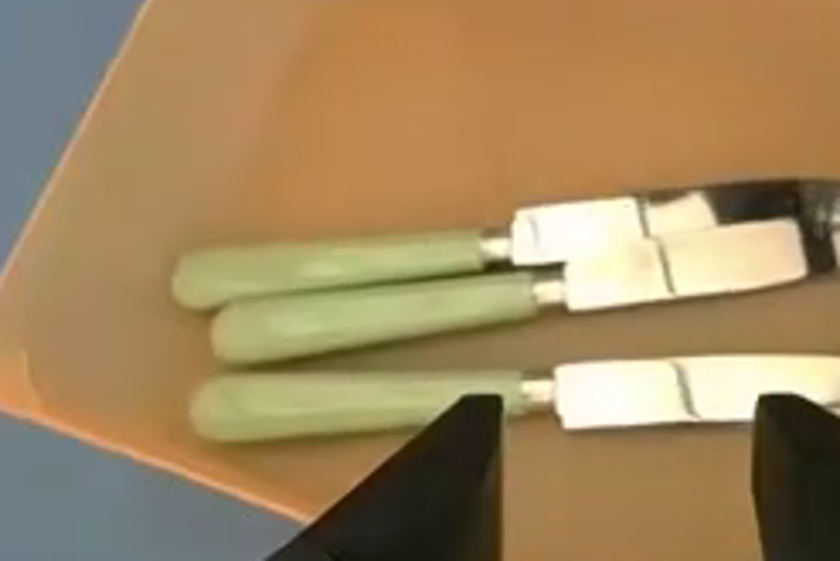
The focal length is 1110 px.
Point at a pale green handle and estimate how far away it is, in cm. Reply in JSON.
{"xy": [297, 324], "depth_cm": 32.1}
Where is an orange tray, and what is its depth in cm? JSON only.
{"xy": [471, 28], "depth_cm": 35.8}
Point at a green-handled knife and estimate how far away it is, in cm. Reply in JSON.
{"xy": [743, 256], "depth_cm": 31.1}
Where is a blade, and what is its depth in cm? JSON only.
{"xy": [661, 389], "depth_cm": 30.2}
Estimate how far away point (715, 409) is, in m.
0.298
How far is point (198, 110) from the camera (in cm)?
33.6
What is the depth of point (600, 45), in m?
0.345
